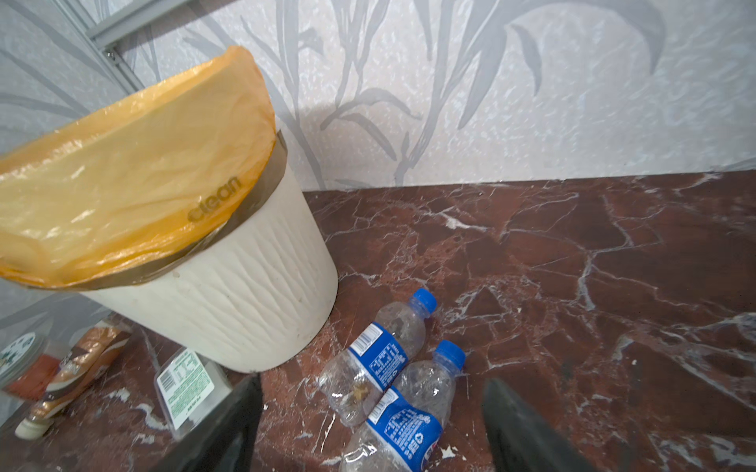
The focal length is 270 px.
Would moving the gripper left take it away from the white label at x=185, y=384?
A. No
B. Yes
A.

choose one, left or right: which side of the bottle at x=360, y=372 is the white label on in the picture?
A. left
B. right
A.

